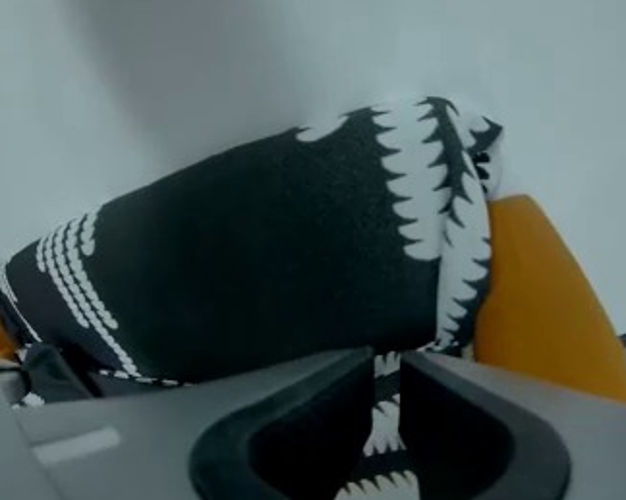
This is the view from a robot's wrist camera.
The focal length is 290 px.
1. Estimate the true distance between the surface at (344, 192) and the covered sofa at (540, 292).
about 16.2 centimetres
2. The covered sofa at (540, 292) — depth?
about 16.2 centimetres
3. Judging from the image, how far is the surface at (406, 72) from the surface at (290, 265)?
about 19.5 centimetres
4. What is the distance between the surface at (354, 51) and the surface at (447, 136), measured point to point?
about 10.7 centimetres
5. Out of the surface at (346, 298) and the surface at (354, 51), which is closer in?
the surface at (354, 51)
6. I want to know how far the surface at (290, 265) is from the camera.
about 26.7 centimetres
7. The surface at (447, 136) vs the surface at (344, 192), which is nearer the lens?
the surface at (447, 136)
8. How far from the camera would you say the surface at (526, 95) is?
about 18.3 centimetres
